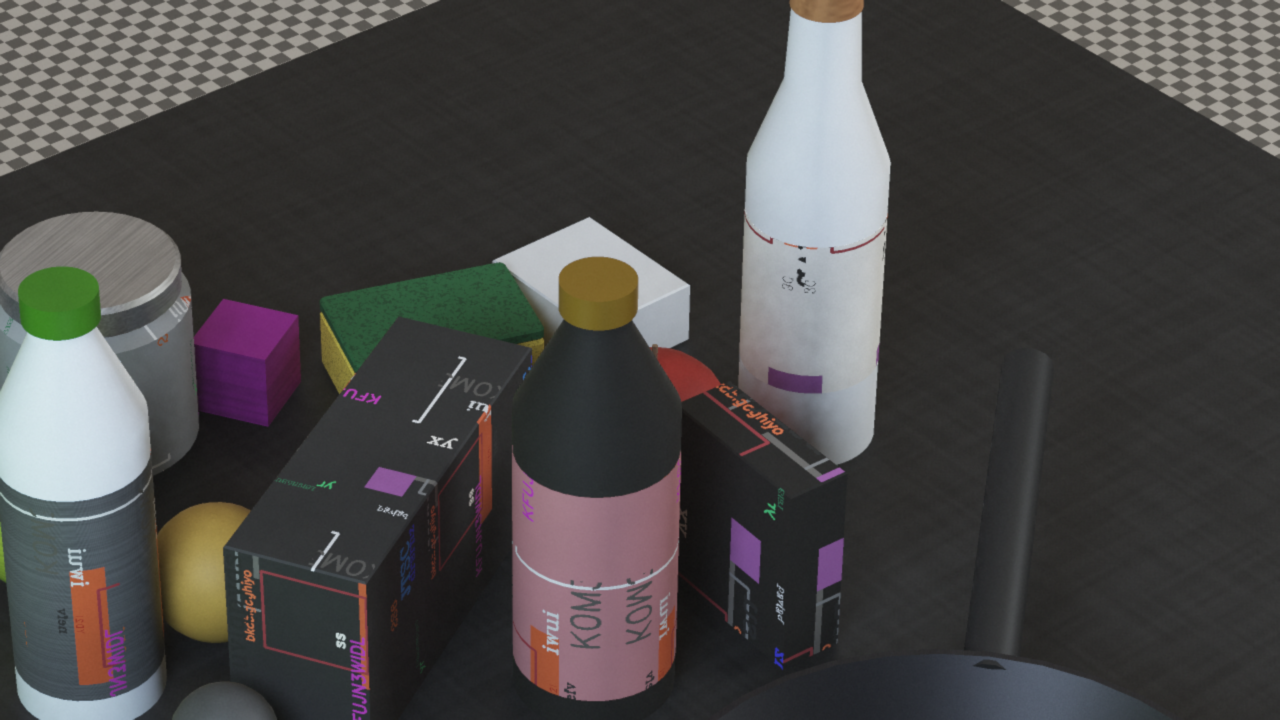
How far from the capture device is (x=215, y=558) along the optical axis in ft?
5.12

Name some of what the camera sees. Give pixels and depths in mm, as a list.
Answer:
- box (378, 529): 1513 mm
- cube (247, 362): 1698 mm

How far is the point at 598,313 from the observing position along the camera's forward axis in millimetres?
1460

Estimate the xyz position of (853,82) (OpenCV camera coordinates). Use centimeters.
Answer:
(8.7, -11.3, 160.6)

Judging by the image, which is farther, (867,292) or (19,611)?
(867,292)

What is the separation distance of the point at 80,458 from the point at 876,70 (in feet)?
2.03

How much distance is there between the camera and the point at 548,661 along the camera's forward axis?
60.70 inches

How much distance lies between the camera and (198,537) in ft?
5.13

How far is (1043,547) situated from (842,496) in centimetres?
13.7

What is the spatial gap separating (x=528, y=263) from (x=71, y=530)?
1.108ft

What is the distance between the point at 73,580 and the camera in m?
1.51

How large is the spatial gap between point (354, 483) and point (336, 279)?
0.29 metres

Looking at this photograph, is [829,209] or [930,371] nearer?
[829,209]

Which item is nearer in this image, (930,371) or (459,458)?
(459,458)

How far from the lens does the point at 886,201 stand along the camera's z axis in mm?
1642

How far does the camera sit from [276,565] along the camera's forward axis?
4.916 ft

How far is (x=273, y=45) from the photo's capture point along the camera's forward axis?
3.42 m

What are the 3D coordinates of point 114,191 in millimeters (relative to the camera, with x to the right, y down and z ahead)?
(-249, -80, 1865)
